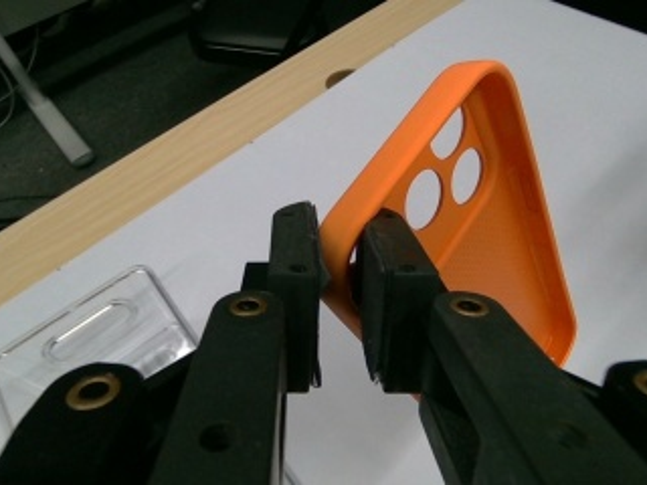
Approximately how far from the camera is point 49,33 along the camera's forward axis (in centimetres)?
172.2

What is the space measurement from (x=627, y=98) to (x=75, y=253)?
53.2 centimetres

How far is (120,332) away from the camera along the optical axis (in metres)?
0.300

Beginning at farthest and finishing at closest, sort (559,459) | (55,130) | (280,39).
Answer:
(55,130) → (280,39) → (559,459)

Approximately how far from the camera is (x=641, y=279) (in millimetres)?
320

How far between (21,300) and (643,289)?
45.9 cm

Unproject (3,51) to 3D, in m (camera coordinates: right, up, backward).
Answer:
(-0.965, 0.575, -1.264)

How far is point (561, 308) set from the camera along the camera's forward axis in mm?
191

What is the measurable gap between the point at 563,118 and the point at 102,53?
173.0 centimetres

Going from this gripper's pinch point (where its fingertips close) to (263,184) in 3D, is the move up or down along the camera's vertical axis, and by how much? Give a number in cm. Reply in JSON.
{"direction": "up", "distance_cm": 5.7}

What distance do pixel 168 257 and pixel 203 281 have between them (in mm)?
39

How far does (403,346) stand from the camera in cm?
8.3

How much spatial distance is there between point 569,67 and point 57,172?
1.358m

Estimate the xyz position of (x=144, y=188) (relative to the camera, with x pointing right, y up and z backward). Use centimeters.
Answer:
(-17.2, 5.1, -41.2)

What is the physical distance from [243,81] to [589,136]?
50.97 inches

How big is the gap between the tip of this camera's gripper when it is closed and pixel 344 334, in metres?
0.199

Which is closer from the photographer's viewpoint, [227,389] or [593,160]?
[227,389]

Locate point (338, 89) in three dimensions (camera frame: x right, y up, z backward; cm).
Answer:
(1.5, 15.6, -44.7)

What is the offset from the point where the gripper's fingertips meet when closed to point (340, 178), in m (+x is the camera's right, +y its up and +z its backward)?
(0.009, 0.062, -0.269)

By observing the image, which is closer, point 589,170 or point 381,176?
point 381,176

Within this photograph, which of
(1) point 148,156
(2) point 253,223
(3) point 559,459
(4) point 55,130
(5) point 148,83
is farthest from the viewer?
(5) point 148,83

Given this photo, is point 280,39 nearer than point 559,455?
No

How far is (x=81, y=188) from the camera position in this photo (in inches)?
16.31

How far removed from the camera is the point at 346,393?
28.0cm

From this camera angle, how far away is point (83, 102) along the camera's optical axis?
1.473m

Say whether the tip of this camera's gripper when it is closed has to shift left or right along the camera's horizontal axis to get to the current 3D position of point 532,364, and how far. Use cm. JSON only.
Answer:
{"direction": "right", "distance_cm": 2.3}

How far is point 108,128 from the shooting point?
139.0 cm
